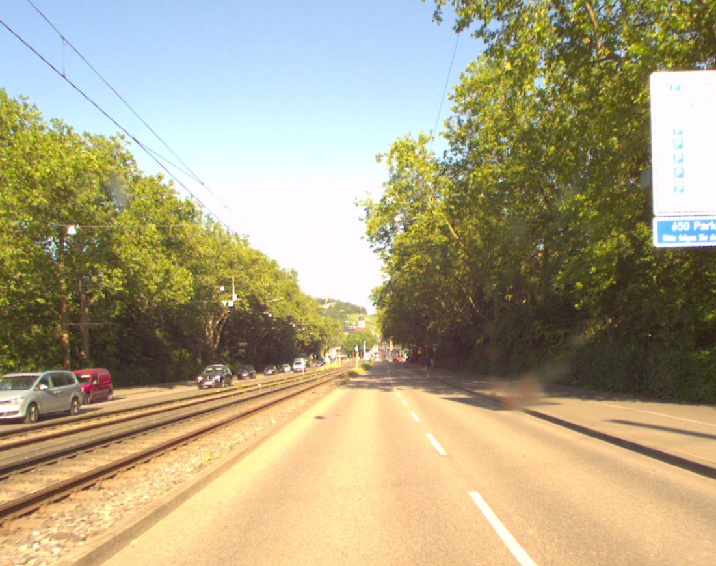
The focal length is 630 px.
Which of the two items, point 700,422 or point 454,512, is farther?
point 700,422

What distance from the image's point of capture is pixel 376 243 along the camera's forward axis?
39.7 meters

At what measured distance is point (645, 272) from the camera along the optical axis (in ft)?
69.5

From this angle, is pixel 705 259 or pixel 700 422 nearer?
pixel 700 422

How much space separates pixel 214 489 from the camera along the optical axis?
24.4 feet

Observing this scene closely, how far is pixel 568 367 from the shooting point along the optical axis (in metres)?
28.5

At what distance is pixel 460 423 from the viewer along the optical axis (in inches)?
585

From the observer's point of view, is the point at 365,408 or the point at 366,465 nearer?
the point at 366,465

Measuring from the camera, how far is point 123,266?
1476 inches

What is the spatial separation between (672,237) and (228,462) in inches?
334

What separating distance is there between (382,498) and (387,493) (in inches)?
12.8

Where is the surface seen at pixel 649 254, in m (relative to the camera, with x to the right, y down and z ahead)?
(7.54, -0.68, 16.40)

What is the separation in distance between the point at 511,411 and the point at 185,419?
9.35 meters

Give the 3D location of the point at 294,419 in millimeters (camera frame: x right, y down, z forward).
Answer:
(-1678, 3597, 16538)

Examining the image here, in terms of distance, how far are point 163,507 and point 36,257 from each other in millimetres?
29055

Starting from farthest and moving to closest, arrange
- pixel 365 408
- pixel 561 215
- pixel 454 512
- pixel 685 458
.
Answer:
pixel 561 215
pixel 365 408
pixel 685 458
pixel 454 512

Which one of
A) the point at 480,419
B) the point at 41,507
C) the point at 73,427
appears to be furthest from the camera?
the point at 480,419

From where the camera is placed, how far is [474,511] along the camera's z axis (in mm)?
6104

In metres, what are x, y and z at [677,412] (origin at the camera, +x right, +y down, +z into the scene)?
(7.31, 2.93, 14.05)

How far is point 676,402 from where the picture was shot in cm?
1670

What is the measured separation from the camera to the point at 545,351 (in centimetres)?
3447

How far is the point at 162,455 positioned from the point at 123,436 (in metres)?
3.14

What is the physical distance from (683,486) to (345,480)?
13.4 feet
